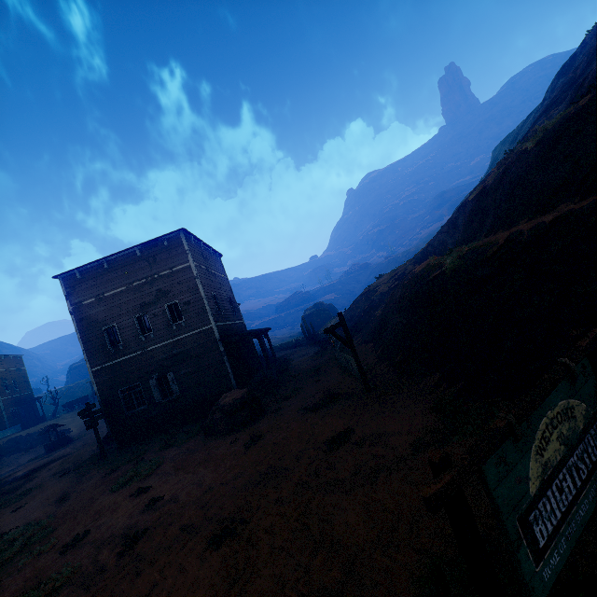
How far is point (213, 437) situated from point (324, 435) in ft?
21.1

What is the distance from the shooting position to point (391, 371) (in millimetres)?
11703

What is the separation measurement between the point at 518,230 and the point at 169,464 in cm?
1443

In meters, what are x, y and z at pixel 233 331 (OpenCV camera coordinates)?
(-4.68, 2.39, 21.55)

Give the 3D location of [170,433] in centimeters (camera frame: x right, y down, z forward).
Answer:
(-698, 733, 1623)

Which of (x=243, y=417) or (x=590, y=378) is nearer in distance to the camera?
(x=590, y=378)

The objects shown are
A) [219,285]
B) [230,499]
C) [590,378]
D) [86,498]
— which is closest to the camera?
[590,378]

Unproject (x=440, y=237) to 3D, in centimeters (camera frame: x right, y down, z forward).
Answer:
(1251, -537, 2625)

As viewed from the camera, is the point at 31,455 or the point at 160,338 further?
the point at 31,455

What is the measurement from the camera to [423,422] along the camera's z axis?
23.8 feet

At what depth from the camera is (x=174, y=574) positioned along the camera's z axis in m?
5.52

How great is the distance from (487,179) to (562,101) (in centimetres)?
1224

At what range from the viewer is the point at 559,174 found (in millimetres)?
9328

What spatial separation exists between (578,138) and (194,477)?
1580 centimetres

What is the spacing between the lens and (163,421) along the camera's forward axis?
17750mm

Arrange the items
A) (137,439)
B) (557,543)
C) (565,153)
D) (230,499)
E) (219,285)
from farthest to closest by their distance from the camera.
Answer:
(219,285) → (137,439) → (565,153) → (230,499) → (557,543)

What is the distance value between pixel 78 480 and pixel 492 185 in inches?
988

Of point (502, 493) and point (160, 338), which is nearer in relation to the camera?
point (502, 493)

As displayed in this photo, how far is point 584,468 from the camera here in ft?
9.75

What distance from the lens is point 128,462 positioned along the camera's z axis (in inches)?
552

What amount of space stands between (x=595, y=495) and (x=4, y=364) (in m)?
61.2

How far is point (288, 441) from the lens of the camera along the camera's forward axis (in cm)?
948

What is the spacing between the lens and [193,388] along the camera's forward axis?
17.7 m
